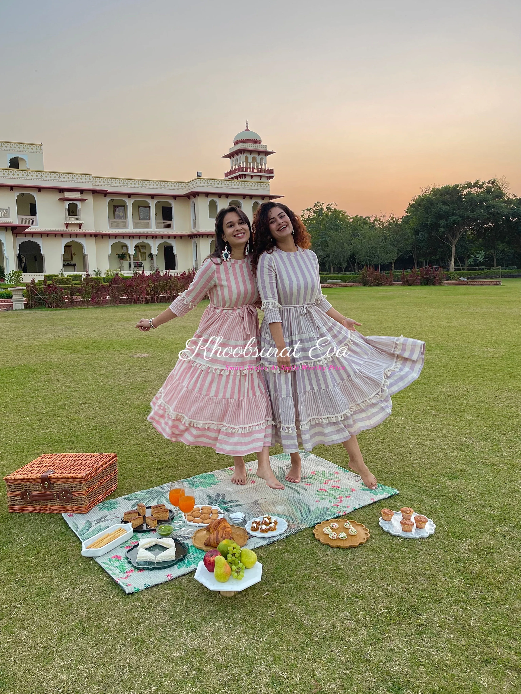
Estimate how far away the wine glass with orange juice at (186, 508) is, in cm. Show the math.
Edges: (188, 486), (186, 525)
Actual size ≈ 20.6 cm
Size in the image = √((188 - 186)² + (525 - 486)²) = 39 px
Focal length ≈ 510 px
Distance from the camera = focal length × actual size / size in the image = 510 × 20.6 / 39 = 269.4 cm
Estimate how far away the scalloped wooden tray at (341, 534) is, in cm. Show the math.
Edges: (313, 531), (369, 534)
Actual size ≈ 30.3 cm
Size in the image = √((369 - 313)² + (534 - 531)²) = 56 px
Distance from the camera = focal length × actual size / size in the image = 510 × 30.3 / 56 = 275.9 cm
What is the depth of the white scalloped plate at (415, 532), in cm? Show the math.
Edges: (379, 519), (434, 531)
Actual size ≈ 31.2 cm
Size in the image = √((434 - 379)² + (531 - 519)²) = 56 px
Distance from the camera = focal length × actual size / size in the image = 510 × 31.2 / 56 = 284.1 cm
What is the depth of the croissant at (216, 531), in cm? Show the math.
Edges: (216, 519), (216, 547)
Actual size ≈ 14.2 cm
Size in the image = 547 - 519 = 28 px
Distance from the camera = focal length × actual size / size in the image = 510 × 14.2 / 28 = 258.6 cm
